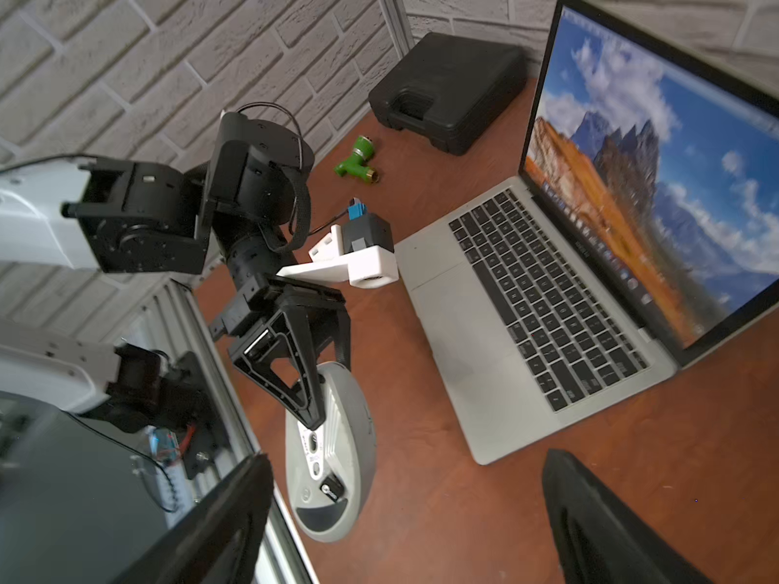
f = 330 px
**Need the vertical delta between the gripper's pointing axis and the wireless mouse receiver @ column 331, row 489 in tool coordinates. Measure in cm. Round it.**
11 centimeters down

**Does reaching the wireless mouse receiver @ column 331, row 489 mean moving the hand left or right?**
Left

**Q: lateral offset of the grey-white mouse @ column 349, row 430 from the end effector's fingertips. Measure in cm. Round it.**
4 centimeters left

**What forward distance along the gripper's axis separates the fingertips from the grey-white mouse @ column 349, row 430 (cm)? Round it.**
9 centimeters

